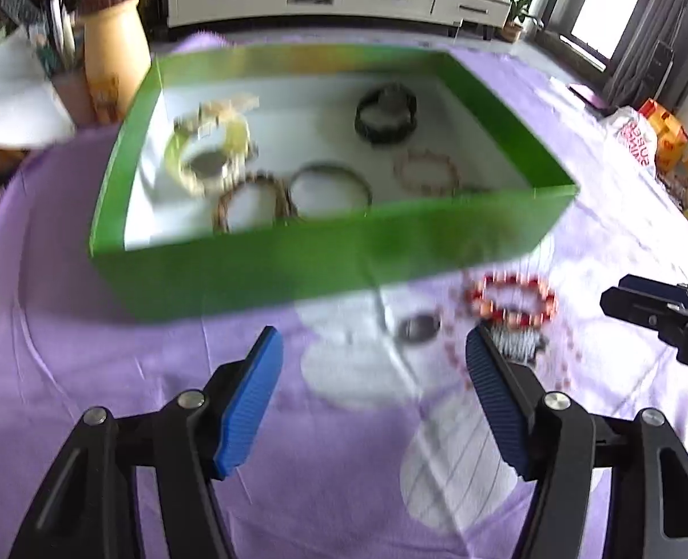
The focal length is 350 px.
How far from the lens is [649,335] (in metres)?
0.216

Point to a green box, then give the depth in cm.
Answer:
[327,249], 16.4 cm

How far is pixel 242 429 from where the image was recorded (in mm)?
82

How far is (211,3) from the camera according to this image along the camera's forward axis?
1.204 m

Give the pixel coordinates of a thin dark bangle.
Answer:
[330, 190]

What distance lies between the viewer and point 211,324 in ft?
0.626

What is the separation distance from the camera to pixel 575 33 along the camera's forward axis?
75.05 inches

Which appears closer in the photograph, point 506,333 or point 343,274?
point 343,274

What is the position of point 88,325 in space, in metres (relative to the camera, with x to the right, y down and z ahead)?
(-0.159, 0.033, 0.175)

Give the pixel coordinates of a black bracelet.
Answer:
(385, 114)

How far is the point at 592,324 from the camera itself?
0.218 metres

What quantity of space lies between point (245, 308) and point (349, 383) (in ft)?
0.232

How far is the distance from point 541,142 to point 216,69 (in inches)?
10.60

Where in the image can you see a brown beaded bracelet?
(252, 202)

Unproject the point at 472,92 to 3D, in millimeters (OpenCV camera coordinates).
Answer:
(113, -164, 265)

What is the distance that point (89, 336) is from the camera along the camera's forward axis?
0.563ft

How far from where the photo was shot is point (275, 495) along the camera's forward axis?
148 millimetres

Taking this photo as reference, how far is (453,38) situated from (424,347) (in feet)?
7.397

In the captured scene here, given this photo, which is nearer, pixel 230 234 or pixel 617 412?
pixel 230 234

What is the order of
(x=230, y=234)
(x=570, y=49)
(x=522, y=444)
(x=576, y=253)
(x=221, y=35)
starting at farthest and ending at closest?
(x=570, y=49) > (x=221, y=35) > (x=576, y=253) > (x=230, y=234) > (x=522, y=444)

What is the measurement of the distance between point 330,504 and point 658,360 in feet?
0.911

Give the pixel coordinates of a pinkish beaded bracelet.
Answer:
(425, 171)
